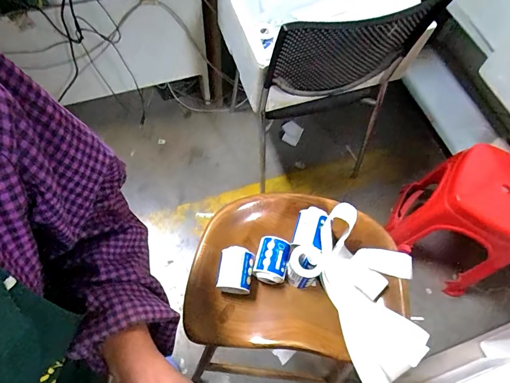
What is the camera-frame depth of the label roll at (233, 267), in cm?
60.5
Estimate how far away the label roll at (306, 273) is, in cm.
61.0
